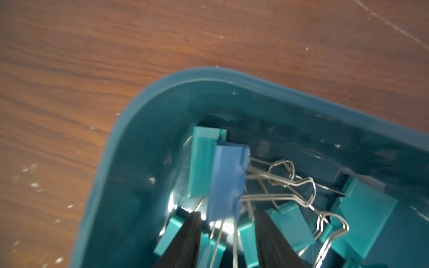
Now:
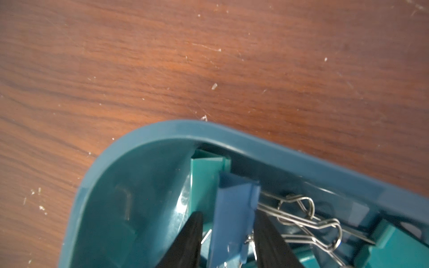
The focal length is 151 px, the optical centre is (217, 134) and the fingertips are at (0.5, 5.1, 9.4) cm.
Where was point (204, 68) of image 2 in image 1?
[207, 52]
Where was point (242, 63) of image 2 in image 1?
[241, 49]
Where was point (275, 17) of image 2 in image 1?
[268, 13]
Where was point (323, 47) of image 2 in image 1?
[305, 39]
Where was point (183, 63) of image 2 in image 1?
[188, 46]
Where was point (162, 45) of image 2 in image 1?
[170, 30]
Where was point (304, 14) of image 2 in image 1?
[290, 13]
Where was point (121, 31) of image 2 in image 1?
[130, 15]
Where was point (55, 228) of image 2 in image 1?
[49, 205]
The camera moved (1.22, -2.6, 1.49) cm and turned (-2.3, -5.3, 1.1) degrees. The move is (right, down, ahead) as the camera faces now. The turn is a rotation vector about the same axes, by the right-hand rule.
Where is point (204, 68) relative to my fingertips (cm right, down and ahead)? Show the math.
Same point in image 1: (207, 52)
Lens distortion: small
Corrected for the turn = (207, 52) rotated by (2.3, 5.3, -1.1) degrees = (219, 44)
Disparity in y = 44 - 68 = -24 px
Pixels from centre = 44 - 134 = -90 px
Depth = (focal length * move down - pixels from centre * move ahead) / disparity = (151 * (-2.6) - (-90) * 1.49) / (-24) = (-392.6 - (-134.1)) / (-24) = -258.5 / (-24) = 10.8 cm
Right of the camera ≈ -1.0 cm
Down from the camera ≈ -4.4 cm
From the fingertips = (right, down, depth) - fingertips = (-1.0, -4.4, 10.8) - (0.5, 5.1, 9.4) = (-1.5, -9.5, 1.4) cm
Would the fingertips close on that exact spot? no
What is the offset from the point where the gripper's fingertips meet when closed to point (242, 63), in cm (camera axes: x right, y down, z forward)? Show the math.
Same point in image 1: (241, 49)
Lens distortion: small, but non-square pixels can throw off triangulation
Depth ≈ 11.1 cm
Right of the camera ≈ 1.8 cm
Down from the camera ≈ -4.9 cm
From the fingertips = (right, down, depth) - fingertips = (1.8, -4.9, 11.1) - (0.5, 5.1, 9.4) = (1.3, -10.0, 1.7) cm
Would the fingertips close on that exact spot? no
